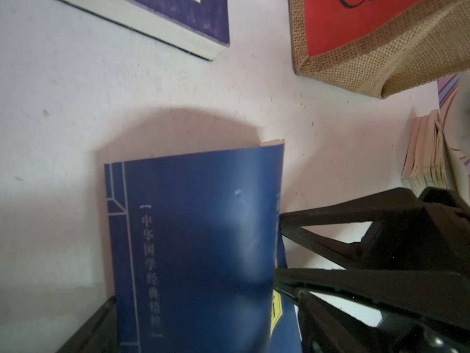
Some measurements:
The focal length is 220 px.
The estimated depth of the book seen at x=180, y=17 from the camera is 10.0 cm.
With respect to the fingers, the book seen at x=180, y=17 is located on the left.
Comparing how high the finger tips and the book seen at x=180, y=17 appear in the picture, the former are lower.
